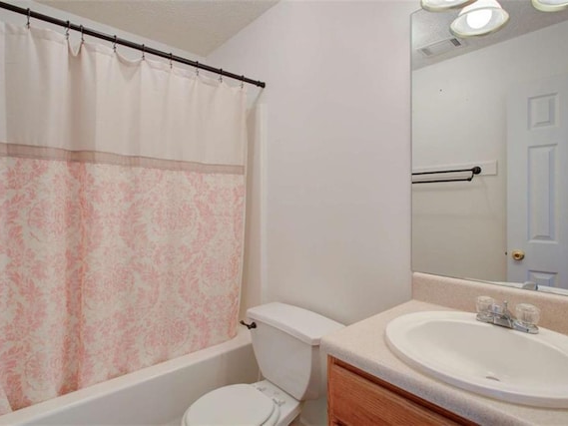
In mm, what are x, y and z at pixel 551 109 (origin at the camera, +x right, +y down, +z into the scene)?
(793, -308, 898)

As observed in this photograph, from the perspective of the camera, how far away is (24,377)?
121cm

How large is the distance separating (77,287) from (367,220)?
4.40 ft

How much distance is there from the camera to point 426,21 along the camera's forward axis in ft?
3.67

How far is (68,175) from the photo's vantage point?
131 centimetres

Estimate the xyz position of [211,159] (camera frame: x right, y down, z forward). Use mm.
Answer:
(-417, -308, 1692)

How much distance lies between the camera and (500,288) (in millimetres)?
948

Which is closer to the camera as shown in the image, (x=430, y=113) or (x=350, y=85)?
(x=430, y=113)

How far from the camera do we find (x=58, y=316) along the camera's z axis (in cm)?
126

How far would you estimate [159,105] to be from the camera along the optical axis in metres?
1.52

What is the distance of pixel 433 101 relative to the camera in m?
1.13

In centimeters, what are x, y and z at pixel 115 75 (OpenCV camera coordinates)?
(-79, -65, 138)

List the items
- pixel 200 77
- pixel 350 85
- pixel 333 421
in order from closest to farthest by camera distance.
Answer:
pixel 333 421 < pixel 350 85 < pixel 200 77

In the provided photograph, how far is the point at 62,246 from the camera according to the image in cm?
127

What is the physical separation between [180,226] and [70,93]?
30.6 inches

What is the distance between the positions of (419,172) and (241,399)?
1186 millimetres

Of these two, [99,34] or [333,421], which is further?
[99,34]

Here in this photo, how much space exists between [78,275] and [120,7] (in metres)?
1.57

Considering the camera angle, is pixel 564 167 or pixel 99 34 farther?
pixel 99 34

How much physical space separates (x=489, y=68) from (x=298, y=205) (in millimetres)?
964

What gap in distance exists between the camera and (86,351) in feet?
4.31

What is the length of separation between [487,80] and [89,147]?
1.61 m

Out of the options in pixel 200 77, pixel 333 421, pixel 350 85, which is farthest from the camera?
pixel 200 77
